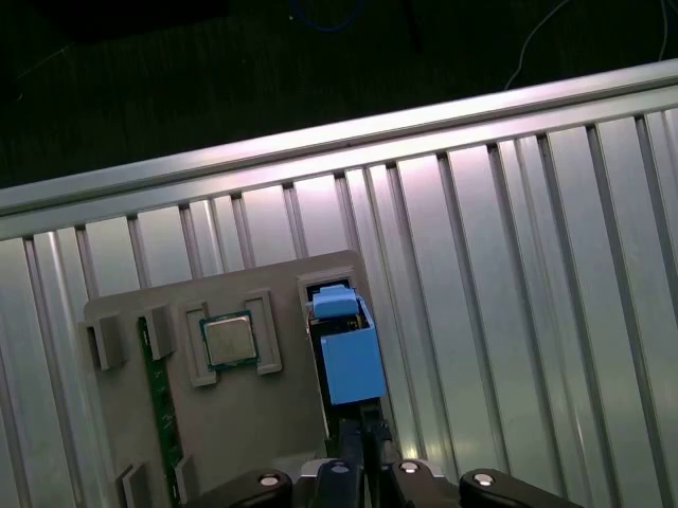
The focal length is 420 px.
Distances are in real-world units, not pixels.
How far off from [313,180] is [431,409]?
0.193 meters

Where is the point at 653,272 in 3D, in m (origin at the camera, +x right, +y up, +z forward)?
(0.241, -0.011, 0.319)

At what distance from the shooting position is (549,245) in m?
0.317

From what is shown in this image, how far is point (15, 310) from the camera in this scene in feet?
0.998

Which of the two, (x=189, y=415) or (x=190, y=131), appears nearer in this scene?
(x=189, y=415)

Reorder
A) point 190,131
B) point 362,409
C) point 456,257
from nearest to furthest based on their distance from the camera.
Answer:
point 362,409, point 456,257, point 190,131

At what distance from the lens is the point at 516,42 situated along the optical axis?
43.67 inches

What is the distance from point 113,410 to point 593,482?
14.33 inches

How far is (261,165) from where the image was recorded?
31.3cm

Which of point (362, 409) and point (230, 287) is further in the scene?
point (230, 287)

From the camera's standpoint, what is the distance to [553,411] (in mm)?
317

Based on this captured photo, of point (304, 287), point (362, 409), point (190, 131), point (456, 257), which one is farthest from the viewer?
point (190, 131)

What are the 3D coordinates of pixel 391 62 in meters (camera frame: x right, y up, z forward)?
(0.136, 0.510, 1.086)

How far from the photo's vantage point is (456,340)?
31.5 centimetres

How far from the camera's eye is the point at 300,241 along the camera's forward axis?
0.313 metres

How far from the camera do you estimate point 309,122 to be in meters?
1.078

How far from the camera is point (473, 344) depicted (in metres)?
0.315

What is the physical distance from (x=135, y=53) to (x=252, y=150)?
99.5 centimetres

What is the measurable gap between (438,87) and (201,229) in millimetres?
960

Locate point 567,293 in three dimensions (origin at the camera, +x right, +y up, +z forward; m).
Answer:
(0.174, -0.027, 0.317)

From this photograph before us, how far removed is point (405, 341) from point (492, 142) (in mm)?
165

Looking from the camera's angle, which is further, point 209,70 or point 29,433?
point 209,70

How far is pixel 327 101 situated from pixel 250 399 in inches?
36.55
